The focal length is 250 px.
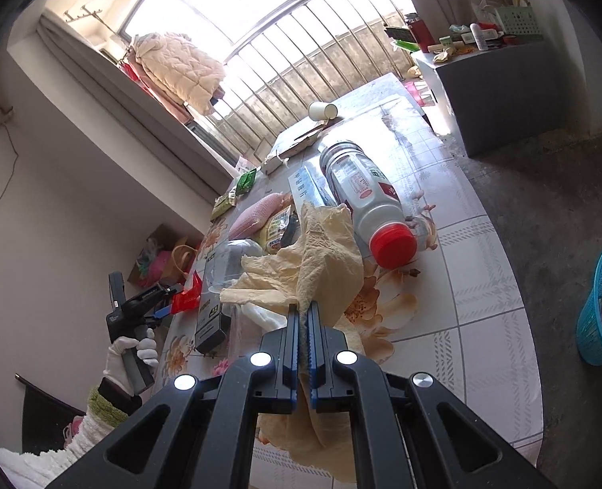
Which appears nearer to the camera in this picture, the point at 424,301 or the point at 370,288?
the point at 424,301

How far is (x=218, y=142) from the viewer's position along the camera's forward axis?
1.75m

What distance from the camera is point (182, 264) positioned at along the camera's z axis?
122.5 cm

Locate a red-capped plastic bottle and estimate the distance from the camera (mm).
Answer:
[367,196], 224 mm

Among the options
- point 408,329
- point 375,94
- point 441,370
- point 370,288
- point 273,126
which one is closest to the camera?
point 441,370

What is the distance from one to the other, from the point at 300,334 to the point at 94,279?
1.75 metres

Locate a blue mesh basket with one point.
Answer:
(601, 307)

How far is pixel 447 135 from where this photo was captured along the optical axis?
0.94 m

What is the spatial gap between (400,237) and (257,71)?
7.501 ft

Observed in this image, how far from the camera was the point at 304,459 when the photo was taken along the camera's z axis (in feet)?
0.31

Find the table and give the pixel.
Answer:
[483,307]

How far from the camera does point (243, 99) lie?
2045 mm

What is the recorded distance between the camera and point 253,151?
2.13 metres

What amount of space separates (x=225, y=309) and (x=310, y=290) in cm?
22.9

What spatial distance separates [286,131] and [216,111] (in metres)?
1.72

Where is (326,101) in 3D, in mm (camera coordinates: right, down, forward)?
(233, -1319, 1977)

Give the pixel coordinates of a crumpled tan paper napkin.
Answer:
(323,259)

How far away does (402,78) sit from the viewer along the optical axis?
1633mm

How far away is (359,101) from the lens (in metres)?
0.67

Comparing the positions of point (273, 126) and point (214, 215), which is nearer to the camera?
point (214, 215)

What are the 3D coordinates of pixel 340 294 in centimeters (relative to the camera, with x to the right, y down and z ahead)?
(2.2, 2.8, 13.6)
